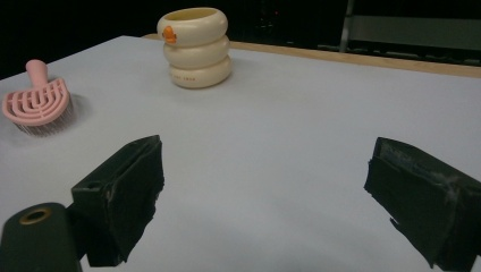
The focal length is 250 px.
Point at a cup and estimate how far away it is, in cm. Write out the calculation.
Position in the image: (194, 47)
Endpoints: (163, 51), (229, 44)
Size in pixels = sqrt((229 - 163)**2 + (51 - 44)**2) = 66 px
Physical size ~ 9.6 cm
Depth = focal length * physical size / size in pixels = 250 * 9.6 / 66 = 36.4 cm
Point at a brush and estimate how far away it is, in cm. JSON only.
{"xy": [39, 102], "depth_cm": 32.1}
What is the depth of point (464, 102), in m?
0.293
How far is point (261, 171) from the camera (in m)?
0.235
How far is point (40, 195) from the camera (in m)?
0.233
